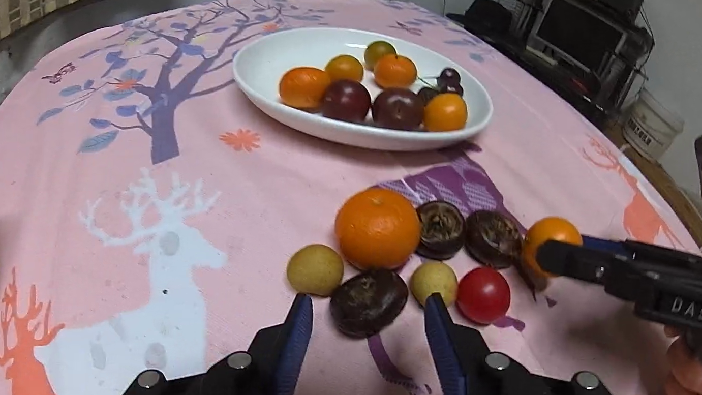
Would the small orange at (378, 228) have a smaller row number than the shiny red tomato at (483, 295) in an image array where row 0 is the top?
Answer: yes
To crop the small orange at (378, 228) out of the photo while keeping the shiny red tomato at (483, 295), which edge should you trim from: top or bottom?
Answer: top
